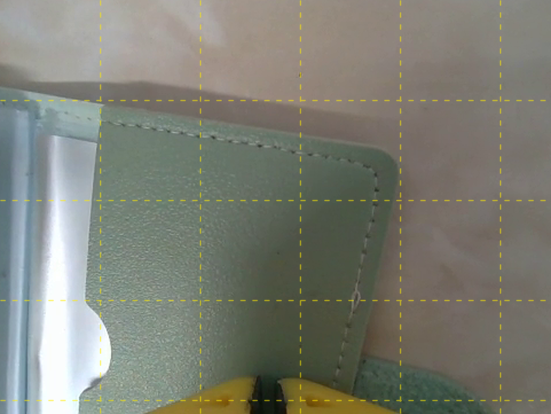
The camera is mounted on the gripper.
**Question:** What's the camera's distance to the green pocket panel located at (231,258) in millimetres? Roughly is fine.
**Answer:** Close to 88 mm.

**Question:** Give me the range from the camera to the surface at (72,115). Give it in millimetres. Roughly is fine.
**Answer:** The depth is 93 mm.

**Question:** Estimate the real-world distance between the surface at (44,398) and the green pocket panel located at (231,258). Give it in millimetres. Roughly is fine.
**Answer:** Roughly 56 mm in a straight line.

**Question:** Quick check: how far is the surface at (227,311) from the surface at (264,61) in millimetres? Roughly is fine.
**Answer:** roughly 49 mm

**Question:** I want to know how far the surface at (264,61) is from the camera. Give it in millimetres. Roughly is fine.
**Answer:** Around 87 mm.

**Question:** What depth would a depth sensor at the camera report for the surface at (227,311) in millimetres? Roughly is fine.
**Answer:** About 90 mm.

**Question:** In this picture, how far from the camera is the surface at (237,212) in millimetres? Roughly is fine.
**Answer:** 87 mm or so.

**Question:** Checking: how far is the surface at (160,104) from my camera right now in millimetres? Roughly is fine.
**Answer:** Around 93 mm.

